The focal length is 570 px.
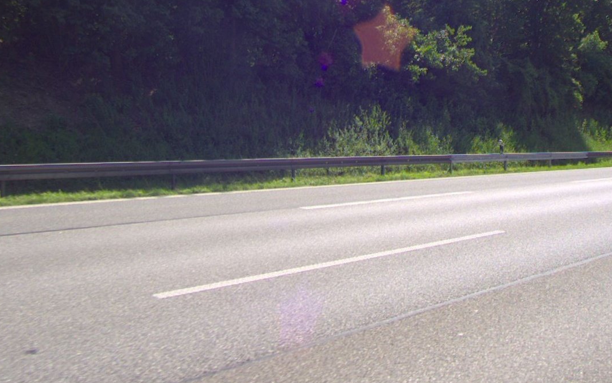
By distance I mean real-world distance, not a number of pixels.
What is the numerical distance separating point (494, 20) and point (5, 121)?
109ft

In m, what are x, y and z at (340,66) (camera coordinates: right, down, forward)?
(1.70, -5.90, 27.76)

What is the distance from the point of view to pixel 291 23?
26.2 m

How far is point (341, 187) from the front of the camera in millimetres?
15483

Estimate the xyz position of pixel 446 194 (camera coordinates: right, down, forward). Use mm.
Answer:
(3438, 67, 14040)

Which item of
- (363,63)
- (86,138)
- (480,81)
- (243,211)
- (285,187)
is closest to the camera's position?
(243,211)

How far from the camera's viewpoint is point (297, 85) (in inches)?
1054

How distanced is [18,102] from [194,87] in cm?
643

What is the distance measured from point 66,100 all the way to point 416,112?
18.1m

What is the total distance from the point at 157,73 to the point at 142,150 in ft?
19.8

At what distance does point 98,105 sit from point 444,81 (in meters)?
20.6

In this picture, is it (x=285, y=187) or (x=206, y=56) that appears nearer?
(x=285, y=187)

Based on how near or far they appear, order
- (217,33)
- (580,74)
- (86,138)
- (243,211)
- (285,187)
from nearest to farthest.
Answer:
1. (243,211)
2. (285,187)
3. (86,138)
4. (217,33)
5. (580,74)

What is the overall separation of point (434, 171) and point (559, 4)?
29.2 m

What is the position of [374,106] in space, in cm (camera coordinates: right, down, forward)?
(321, -385, 2646)

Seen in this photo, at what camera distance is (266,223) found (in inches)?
364

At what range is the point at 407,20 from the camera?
29.8 meters

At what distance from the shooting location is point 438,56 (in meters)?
29.1

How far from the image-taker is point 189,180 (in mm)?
17549

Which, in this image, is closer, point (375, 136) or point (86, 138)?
point (86, 138)

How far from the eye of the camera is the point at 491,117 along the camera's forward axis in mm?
32775

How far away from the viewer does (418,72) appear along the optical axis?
2805cm

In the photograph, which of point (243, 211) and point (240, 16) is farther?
point (240, 16)
